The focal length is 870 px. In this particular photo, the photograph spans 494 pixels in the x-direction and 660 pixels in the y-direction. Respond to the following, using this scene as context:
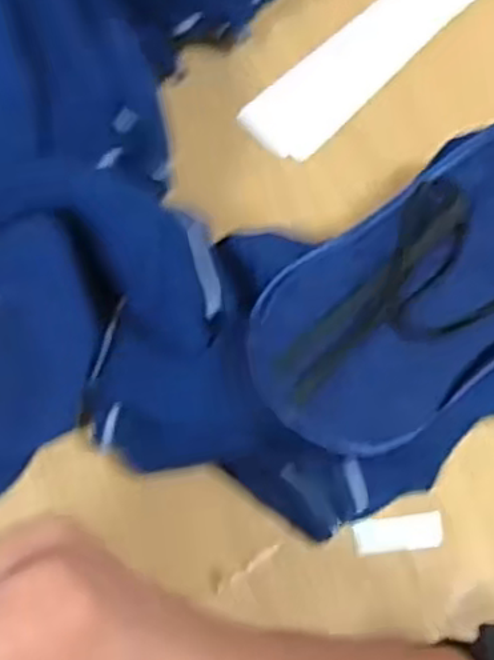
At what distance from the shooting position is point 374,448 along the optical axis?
0.328 m

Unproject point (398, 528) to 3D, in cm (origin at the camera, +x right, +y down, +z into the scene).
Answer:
(6.1, 8.1, 34.7)

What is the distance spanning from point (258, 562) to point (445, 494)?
0.082 meters

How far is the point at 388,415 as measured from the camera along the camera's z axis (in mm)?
334

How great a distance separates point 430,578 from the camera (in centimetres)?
33.9

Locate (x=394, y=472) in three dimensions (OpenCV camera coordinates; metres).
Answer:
(0.058, 0.056, 0.339)

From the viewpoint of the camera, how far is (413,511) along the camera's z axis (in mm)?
351

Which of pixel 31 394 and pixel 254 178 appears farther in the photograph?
pixel 254 178

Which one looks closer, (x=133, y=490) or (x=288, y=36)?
(x=133, y=490)

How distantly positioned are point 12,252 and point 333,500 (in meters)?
0.160

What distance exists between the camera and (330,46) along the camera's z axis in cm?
45.1

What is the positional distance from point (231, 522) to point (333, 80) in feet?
0.746

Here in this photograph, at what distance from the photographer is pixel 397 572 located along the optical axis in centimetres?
34.0

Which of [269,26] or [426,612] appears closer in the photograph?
[426,612]

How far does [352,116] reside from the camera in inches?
17.17

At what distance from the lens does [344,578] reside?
339 millimetres

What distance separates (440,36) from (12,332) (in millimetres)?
260

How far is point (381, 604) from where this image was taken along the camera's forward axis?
335mm

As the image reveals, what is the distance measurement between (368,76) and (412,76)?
2.2 centimetres

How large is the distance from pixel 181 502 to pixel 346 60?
23.8 cm

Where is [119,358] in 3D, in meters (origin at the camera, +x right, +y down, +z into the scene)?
(-0.052, 0.012, 0.355)
